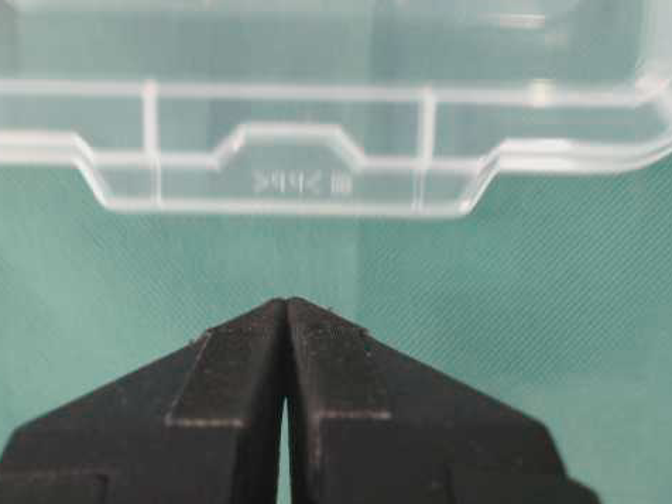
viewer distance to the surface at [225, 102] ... 21.3 cm.
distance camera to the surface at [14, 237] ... 21.7 cm.
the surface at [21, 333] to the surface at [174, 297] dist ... 3.9 cm.
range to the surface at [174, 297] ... 22.2 cm.
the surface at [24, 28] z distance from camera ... 20.7 cm.
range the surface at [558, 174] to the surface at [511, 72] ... 2.7 cm.
